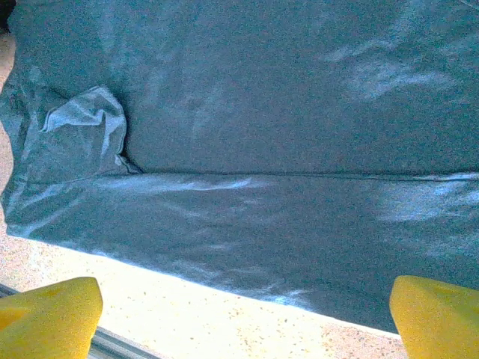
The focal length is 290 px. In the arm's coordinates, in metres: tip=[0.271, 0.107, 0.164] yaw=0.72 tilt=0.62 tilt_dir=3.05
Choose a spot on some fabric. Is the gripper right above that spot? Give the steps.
Fabric: at (278, 151)
Where the gripper would land: (330, 222)
Offset right in the image ≈ -0.041 m
Offset up in the image ≈ 0.056 m
Image right, in the arm's axes = (cos(yaw), sin(yaw)) = (cos(0.72), sin(0.72)) = (0.752, 0.659)
Image up, in the arm's axes = (-sin(yaw), cos(yaw)) = (-0.659, 0.752)
Move = offset right · image right + offset up · image up = -0.041 · (0.752, 0.659) + 0.056 · (-0.659, 0.752) = (-0.068, 0.015) m
Goal = tip + move = (0.271, 0.107) + (-0.068, 0.015) = (0.203, 0.122) m
Distance to move = √((-0.068)² + 0.015²) = 0.070 m
Lined up (within 0.02 m)? 0.070 ≥ 0.02, so no
